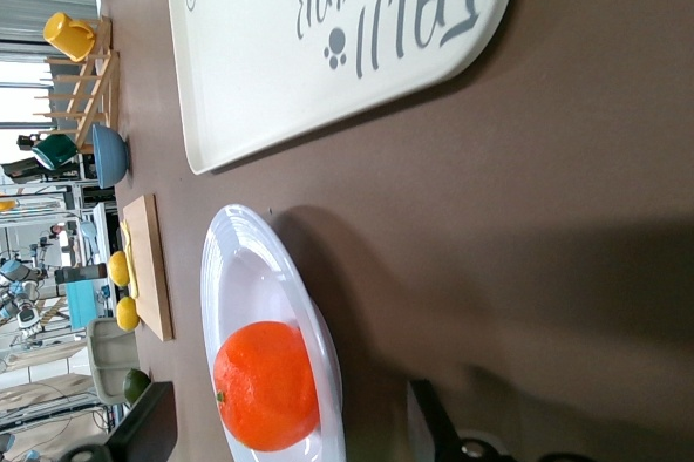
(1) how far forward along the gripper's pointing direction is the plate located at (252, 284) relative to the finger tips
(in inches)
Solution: approx. 6.6 inches
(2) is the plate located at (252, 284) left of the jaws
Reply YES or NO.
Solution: YES
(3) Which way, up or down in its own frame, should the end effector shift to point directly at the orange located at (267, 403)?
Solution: down
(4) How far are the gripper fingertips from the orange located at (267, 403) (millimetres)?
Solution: approx. 83 millimetres
